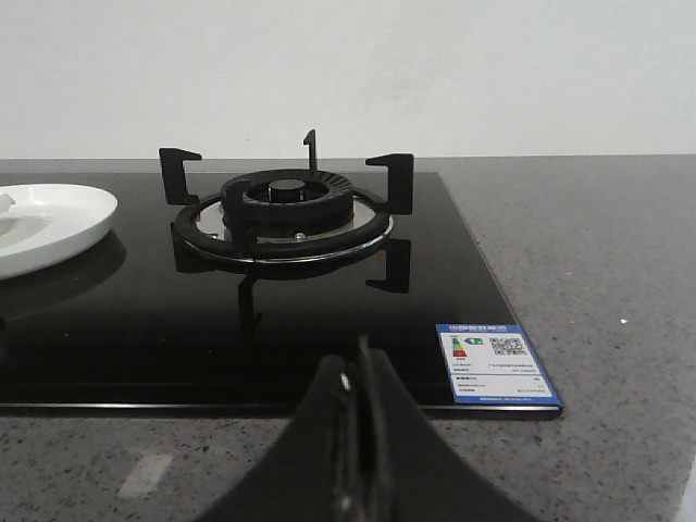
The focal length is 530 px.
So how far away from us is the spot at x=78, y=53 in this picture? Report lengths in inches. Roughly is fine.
The depth is 26 inches.
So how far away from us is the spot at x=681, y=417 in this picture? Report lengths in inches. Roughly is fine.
The depth is 9 inches.
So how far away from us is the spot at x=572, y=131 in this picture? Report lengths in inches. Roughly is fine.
The depth is 28 inches.
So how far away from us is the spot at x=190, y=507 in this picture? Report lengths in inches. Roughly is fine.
The depth is 8 inches.
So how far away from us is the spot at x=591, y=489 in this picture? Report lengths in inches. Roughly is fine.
The depth is 8 inches.
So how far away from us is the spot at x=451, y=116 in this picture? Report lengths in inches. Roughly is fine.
The depth is 27 inches.
